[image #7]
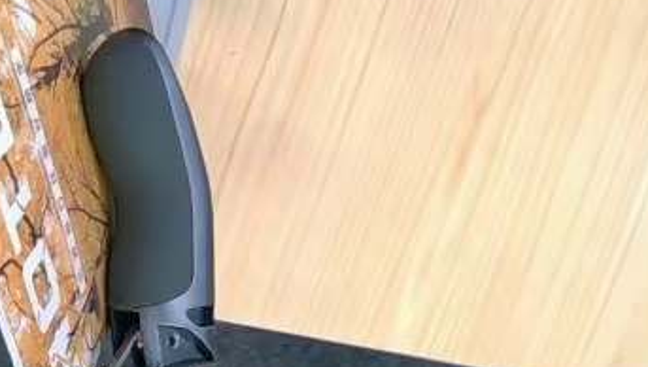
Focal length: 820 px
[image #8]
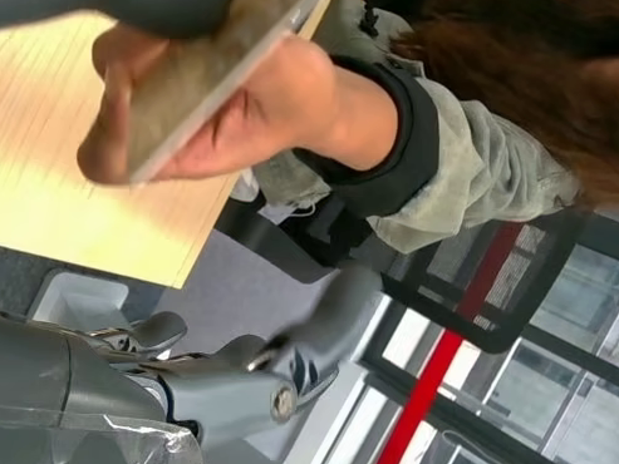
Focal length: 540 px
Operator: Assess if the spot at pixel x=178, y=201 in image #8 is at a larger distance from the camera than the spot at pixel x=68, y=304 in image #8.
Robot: no
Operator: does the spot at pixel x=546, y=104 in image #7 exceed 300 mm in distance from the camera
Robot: yes
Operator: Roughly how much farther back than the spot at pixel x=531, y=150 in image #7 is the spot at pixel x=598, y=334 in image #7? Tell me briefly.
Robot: Roughly 70 mm.
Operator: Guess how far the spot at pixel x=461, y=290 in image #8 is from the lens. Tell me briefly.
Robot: That's 1127 mm.
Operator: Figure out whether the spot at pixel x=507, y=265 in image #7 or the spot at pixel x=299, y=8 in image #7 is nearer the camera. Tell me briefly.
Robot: That would be the spot at pixel x=299, y=8 in image #7.
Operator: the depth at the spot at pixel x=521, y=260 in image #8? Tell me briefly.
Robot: It's 1112 mm away.
